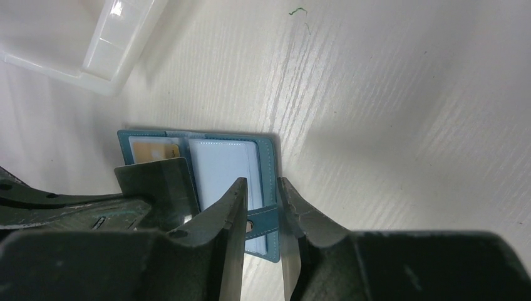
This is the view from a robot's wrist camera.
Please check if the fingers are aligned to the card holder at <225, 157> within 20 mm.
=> No
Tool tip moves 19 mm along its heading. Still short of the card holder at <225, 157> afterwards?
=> Yes
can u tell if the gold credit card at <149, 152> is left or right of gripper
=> left
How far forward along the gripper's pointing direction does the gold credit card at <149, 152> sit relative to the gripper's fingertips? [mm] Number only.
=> 68
